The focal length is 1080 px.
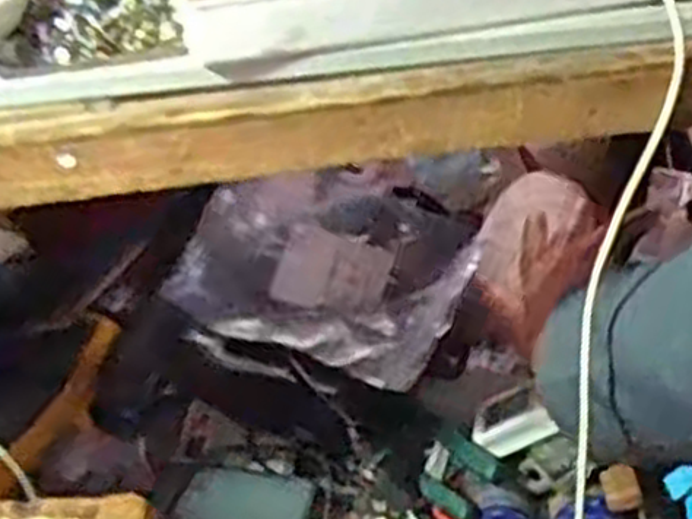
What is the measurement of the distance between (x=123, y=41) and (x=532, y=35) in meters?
0.18

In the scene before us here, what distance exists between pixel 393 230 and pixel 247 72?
375 millimetres

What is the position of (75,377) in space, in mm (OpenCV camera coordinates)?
(-201, 88, 835)

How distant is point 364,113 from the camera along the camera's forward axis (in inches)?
17.13

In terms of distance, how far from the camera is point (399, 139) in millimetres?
441

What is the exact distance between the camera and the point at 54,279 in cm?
86.1

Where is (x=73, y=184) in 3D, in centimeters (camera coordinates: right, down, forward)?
(-11.2, -3.1, 45.6)

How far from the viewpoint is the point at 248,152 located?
0.45 meters

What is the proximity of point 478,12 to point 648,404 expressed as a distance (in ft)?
0.65

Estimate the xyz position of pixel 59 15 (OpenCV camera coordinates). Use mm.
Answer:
(-127, -108, 487)

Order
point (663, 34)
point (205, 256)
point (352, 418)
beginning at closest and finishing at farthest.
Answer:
1. point (663, 34)
2. point (352, 418)
3. point (205, 256)

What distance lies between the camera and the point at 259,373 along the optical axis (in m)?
0.76

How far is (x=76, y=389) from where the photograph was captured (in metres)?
0.83

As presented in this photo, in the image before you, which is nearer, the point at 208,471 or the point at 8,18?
the point at 8,18

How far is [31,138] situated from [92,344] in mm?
420

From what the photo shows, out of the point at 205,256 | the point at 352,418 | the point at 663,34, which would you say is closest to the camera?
the point at 663,34

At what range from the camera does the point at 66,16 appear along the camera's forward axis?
19.10 inches

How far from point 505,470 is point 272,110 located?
380 millimetres

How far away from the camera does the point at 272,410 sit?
2.494 feet

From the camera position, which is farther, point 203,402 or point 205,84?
point 203,402

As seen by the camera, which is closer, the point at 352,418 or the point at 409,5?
the point at 409,5

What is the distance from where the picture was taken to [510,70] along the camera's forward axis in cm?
43.4

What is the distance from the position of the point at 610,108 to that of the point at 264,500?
40.4 cm
